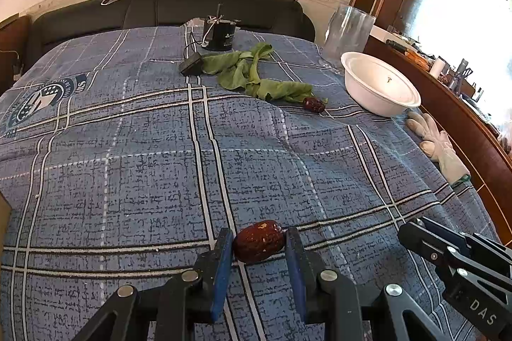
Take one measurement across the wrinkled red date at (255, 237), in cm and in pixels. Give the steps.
Physical size ≈ 2.0 cm
Edge pixels: (250, 225), (266, 258)
Size in the image = √((266 - 250)² + (258 - 225)²) = 37 px
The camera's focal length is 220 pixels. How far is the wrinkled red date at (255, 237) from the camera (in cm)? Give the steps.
Depth = focal length · physical size / size in the image = 220 · 2.0 / 37 = 11.9 cm
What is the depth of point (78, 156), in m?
0.131
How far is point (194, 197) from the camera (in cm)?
13.8
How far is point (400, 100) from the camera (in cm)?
28.9
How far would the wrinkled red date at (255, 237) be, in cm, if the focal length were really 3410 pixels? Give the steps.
Depth = focal length · physical size / size in the image = 3410 · 2.0 / 37 = 184.3 cm
